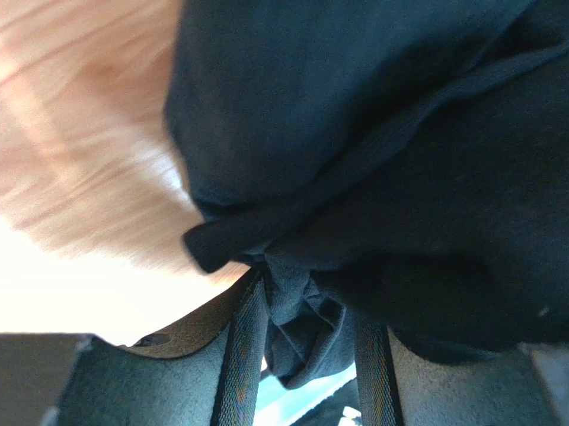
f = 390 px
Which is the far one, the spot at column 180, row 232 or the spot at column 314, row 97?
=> The spot at column 180, row 232.
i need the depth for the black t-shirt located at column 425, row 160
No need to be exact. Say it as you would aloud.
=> Eighty-five millimetres.
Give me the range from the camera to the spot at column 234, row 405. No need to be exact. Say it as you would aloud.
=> Seventy-seven millimetres.
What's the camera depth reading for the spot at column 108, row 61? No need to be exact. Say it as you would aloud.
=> Sixty-three millimetres.
